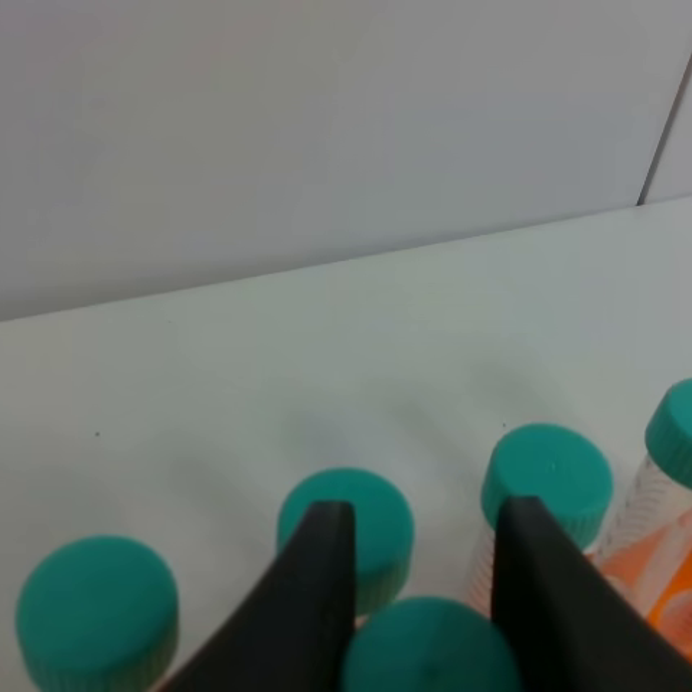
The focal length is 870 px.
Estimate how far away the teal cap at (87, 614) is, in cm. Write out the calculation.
Physical size: about 2.1 cm
Edge pixels: (16, 614), (176, 614)
Apparent size = 176 - 16 = 160 px
Depth = focal length * physical size / apparent size = 870 * 2.1 / 160 = 11.4 cm
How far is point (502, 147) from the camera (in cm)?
42.2
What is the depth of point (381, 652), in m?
0.10
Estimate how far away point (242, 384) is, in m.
0.35
